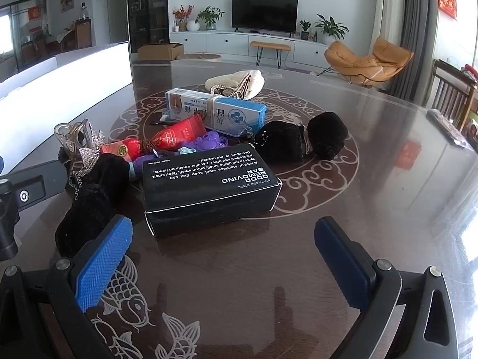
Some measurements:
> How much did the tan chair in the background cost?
I can't tell the chair's price from the photo.
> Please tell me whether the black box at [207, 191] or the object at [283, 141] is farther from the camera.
The object at [283, 141]
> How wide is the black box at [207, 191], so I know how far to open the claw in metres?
0.058 m
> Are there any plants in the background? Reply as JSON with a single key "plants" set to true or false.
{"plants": true}
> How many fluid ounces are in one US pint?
16 fluid ounces
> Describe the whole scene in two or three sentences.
A gripper with blue pads reaches over a shiny dark table decorated with fish and a round floral pattern. A pile of small items sits on the table, including boxes and soft black, red and purple things. Behind it is a living room with a television, plants and a tan chair.
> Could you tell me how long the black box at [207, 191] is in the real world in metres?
0.090 m
